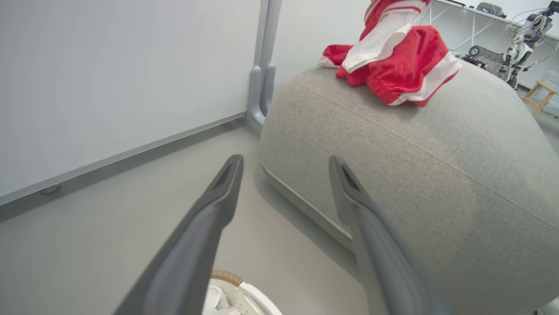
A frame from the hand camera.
[request] Give the pixel coordinates of a grey post.
[reply] (263,65)
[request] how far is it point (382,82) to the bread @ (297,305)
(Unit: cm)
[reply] I don't see any bread in this image.
[request] Point to the grey seat.
[reply] (436,166)
